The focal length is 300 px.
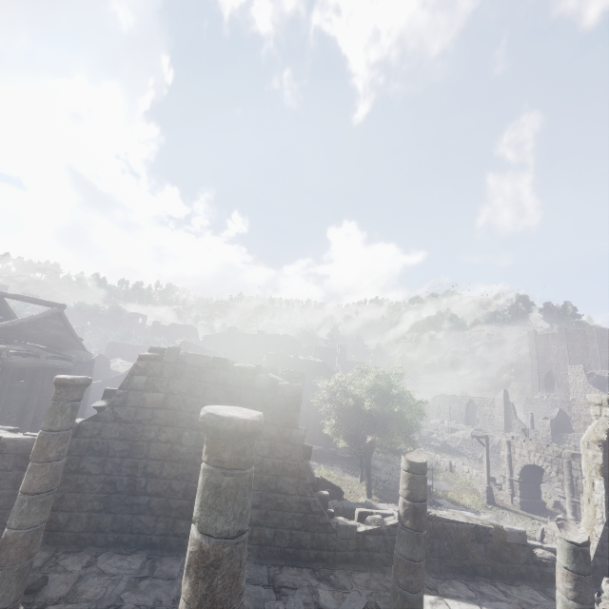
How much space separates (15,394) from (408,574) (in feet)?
71.5

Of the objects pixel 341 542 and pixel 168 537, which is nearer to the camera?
pixel 168 537

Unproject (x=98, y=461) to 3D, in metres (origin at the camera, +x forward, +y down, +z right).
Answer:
(7.74, 3.98, -5.24)

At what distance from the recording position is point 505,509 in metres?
22.3

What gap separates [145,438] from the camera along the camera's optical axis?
802 cm

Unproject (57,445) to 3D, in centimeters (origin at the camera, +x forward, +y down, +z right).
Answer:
(550, 255, -446)

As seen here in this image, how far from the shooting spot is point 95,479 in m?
7.64

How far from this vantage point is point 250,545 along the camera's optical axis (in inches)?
307

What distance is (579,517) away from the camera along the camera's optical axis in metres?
19.2

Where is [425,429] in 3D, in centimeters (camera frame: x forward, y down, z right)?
(4862, 1998, 1937)

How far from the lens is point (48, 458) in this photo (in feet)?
17.7

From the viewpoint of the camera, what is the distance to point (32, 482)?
17.2 feet

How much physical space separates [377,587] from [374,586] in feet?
0.22

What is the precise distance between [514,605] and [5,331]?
951 inches

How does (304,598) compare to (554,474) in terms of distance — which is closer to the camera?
(304,598)

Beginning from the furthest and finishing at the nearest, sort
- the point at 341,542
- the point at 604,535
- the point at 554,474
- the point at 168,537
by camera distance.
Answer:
the point at 554,474, the point at 604,535, the point at 341,542, the point at 168,537

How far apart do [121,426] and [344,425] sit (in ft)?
49.3

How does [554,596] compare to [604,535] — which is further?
[604,535]

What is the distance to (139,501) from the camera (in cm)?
765

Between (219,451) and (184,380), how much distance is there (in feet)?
21.2

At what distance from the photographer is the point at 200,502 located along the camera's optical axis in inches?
103

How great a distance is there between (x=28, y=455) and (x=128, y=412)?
2.38 m

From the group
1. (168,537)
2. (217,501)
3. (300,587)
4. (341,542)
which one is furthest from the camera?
(341,542)
